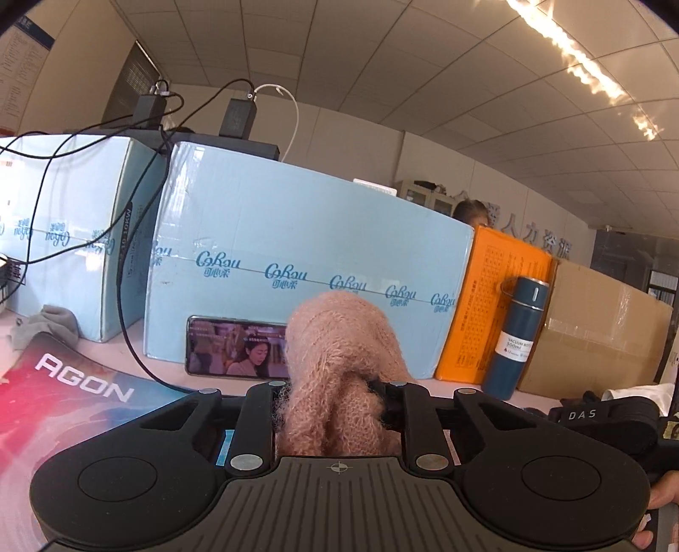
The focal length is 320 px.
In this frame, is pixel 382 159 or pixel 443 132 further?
pixel 382 159

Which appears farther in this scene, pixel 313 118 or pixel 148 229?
pixel 313 118

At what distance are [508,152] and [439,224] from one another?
3969mm

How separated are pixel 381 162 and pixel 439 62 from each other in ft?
6.310

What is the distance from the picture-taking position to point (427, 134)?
376.4 cm

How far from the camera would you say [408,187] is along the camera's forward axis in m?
3.689

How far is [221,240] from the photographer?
0.359 metres

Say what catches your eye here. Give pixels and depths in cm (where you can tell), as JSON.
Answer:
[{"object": "dark-blue vacuum bottle", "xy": [518, 336], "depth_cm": 48.1}, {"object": "long strip light", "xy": [582, 60]}, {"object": "orange printed carton", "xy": [501, 297], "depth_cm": 53.5}, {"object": "glass-fronted cabinet", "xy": [425, 200]}, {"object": "propped smartphone playing video", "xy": [238, 353], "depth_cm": 38.0}, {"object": "plain brown taped carton", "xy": [603, 336], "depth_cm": 49.6}]

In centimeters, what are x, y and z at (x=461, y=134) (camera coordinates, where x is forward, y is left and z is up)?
(342.6, -152.2, 199.0)

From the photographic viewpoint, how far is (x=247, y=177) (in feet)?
1.159

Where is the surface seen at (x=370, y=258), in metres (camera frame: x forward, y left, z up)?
(0.438, -0.042, 0.048)

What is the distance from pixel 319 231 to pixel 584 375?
615 millimetres

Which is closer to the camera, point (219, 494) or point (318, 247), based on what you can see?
point (219, 494)

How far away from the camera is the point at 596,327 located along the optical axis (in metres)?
0.498

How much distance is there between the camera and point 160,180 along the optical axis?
431 mm

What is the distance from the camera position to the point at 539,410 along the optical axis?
461mm

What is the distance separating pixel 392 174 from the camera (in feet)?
13.174

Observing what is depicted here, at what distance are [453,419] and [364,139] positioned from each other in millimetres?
4313
